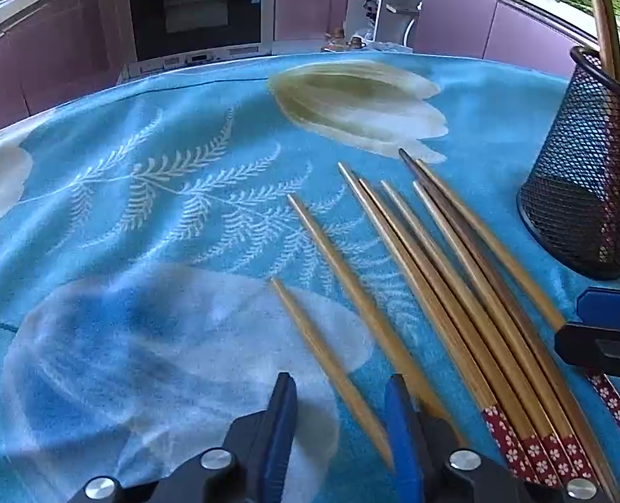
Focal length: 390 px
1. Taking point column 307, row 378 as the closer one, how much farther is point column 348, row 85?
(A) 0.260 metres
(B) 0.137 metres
B
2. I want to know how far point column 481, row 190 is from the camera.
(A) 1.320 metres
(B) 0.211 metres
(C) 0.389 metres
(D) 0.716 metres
B
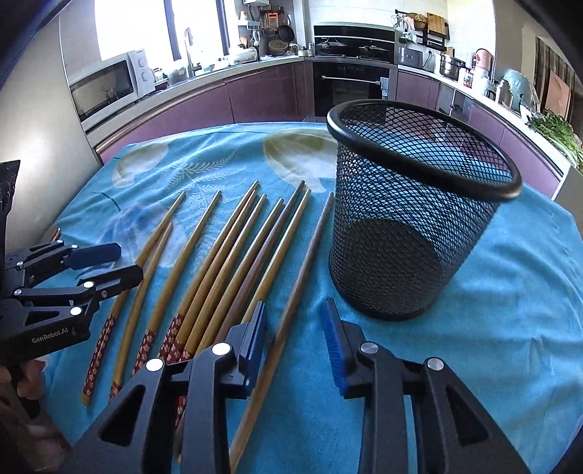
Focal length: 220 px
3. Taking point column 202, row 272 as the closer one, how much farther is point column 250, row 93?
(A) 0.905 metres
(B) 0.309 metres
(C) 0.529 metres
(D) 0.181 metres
A
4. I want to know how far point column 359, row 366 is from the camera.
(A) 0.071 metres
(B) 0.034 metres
A
